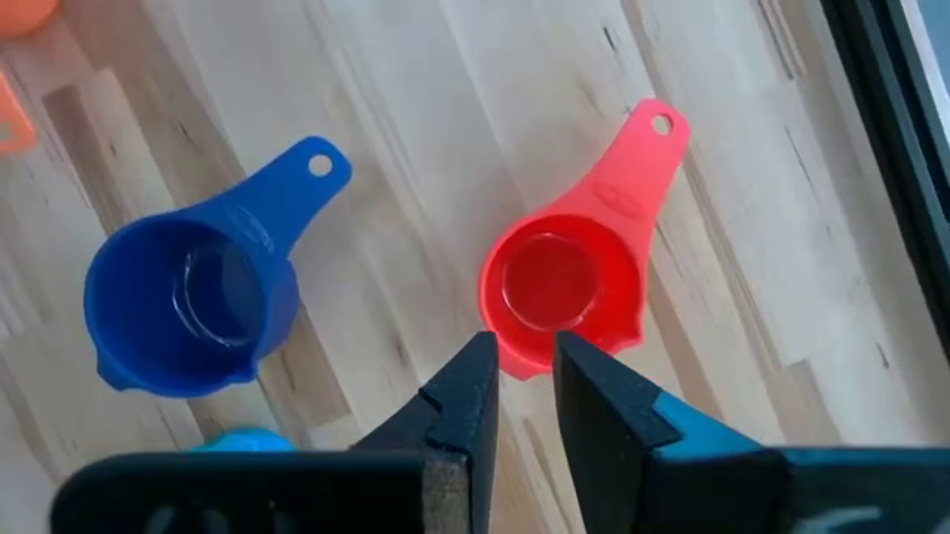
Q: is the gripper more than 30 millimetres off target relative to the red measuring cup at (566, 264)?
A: Yep
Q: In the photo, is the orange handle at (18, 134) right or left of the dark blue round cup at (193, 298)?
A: Left
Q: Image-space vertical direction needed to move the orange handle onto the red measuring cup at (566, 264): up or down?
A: Down
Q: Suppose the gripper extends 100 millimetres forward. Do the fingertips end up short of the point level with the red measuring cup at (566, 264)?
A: Yep
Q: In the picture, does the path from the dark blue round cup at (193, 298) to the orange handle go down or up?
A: Up
